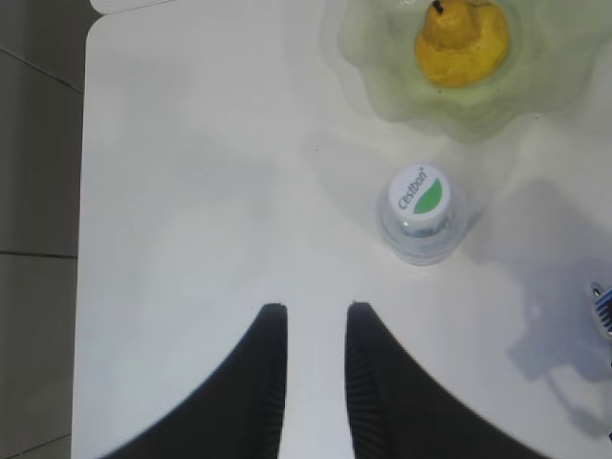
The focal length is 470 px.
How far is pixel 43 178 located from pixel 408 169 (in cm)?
100.0

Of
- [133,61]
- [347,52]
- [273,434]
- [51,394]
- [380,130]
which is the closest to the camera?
[273,434]

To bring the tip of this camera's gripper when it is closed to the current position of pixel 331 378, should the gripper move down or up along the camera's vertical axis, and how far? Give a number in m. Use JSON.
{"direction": "down", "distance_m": 0.112}

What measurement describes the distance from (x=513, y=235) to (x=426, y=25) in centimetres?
18.4

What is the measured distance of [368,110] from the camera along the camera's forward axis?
1.458 feet

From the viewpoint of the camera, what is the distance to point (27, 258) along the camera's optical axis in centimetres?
96.9

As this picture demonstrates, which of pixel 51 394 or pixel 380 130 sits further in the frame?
pixel 51 394

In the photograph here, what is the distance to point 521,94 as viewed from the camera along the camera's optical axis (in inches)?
16.01

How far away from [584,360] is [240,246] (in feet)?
0.998

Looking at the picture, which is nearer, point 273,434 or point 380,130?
point 273,434

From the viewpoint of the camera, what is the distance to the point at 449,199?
0.794ft

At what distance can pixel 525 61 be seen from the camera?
0.412 meters

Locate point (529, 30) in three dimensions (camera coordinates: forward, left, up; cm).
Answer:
(41.5, -19.5, 16.1)

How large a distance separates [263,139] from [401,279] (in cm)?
19.1

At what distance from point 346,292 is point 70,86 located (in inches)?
39.47

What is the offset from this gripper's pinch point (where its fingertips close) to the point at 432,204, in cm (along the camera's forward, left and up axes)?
(12.2, -6.3, 3.7)

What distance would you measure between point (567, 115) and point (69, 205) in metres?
1.038

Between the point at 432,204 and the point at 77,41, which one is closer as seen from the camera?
the point at 432,204

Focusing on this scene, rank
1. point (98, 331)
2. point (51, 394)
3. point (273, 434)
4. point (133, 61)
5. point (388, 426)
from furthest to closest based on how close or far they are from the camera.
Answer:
point (51, 394), point (133, 61), point (98, 331), point (273, 434), point (388, 426)

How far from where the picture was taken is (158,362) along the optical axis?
0.459m

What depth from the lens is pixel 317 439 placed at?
40.9cm

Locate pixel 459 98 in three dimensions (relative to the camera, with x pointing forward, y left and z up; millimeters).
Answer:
(421, -136, 103)

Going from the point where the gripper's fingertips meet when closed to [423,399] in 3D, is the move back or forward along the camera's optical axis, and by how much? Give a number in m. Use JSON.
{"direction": "back", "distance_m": 0.044}

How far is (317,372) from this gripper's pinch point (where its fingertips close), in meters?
0.316

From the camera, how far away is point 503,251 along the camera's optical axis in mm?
394

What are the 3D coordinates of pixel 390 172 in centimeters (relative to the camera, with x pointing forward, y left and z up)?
(42.9, -7.7, 3.8)

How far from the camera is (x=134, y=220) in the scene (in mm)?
492
